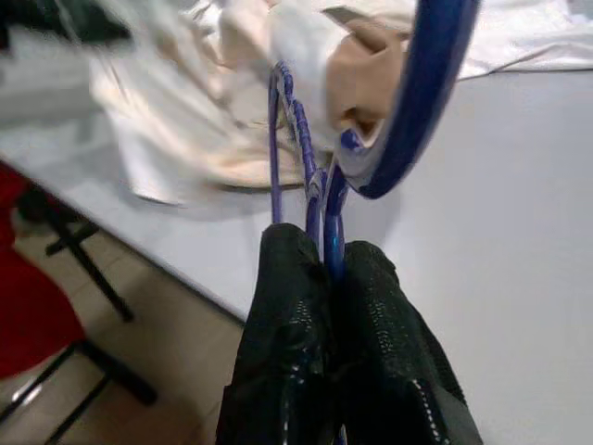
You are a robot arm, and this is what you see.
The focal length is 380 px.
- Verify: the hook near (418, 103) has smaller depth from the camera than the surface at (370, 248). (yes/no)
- yes
